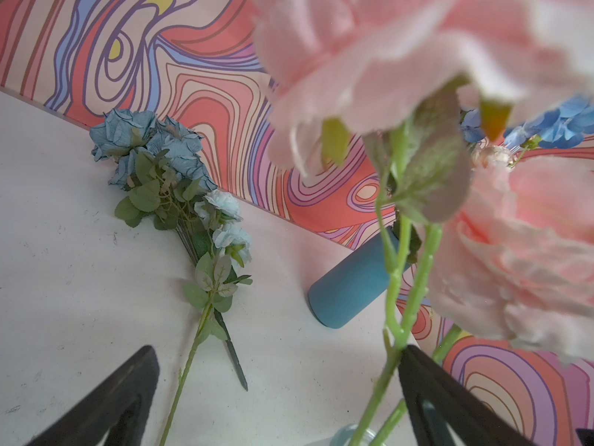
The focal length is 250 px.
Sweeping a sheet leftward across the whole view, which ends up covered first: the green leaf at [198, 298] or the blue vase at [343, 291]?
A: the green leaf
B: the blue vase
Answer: B
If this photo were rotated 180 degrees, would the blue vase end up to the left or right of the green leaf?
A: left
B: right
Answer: A
